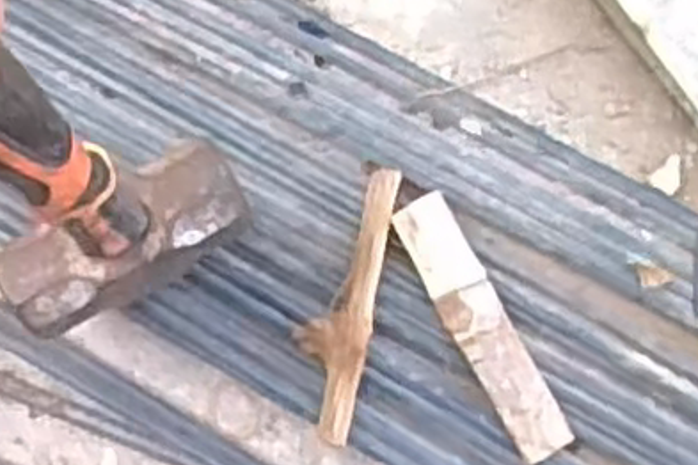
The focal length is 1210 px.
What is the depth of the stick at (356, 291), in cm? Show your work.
Endpoints: (381, 167), (320, 438)
Real size ≈ 13.0 cm
Apparent size = √((381 − 320)² + (438 − 167)²) = 278 px
Depth = focal length × real size ÷ apparent size = 1210 × 13.0 ÷ 278 = 56.6 cm
